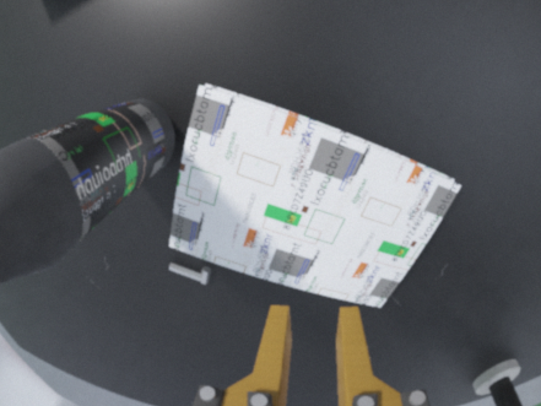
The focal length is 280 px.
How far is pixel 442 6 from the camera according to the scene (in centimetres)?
12.0

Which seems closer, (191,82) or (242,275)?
(191,82)

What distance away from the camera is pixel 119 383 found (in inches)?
16.77

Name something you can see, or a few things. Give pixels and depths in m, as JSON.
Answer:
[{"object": "book", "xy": [301, 200], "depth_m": 0.181}, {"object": "bottle", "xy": [43, 200], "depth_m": 0.079}, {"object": "hex key", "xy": [191, 272], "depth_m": 0.234}]

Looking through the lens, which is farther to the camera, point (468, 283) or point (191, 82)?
point (468, 283)

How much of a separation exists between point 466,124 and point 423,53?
5.9 cm

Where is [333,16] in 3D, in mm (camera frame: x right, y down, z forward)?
(33, -109, 136)

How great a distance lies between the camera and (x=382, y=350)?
0.271 metres

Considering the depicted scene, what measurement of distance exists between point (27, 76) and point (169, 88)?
16.4 centimetres

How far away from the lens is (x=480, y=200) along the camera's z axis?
0.579 feet

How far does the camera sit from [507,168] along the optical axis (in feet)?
0.528

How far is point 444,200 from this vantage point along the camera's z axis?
0.552ft

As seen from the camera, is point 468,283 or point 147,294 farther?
point 147,294

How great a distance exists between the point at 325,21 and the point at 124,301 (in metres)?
0.326

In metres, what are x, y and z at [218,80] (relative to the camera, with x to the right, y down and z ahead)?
(-0.034, -0.076, 0.163)

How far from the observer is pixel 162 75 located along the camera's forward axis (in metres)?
0.165

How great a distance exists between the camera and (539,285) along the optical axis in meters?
0.212

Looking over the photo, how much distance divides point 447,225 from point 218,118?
18.5 centimetres
